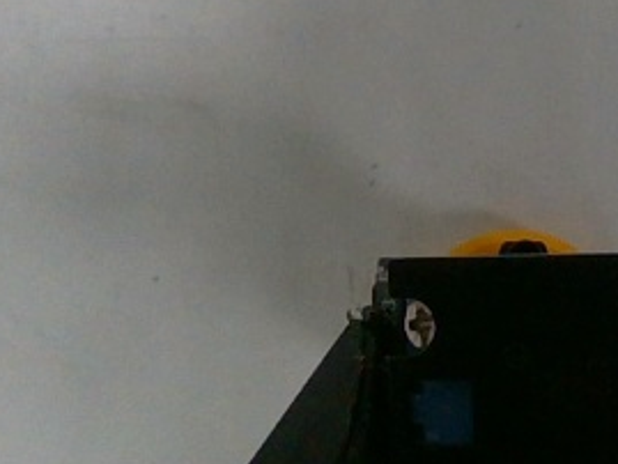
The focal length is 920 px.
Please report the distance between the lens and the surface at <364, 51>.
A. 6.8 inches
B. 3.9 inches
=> A
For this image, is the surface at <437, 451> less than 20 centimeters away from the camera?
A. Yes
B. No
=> A
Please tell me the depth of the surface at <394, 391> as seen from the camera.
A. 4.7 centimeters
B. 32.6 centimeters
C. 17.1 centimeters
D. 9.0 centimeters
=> D
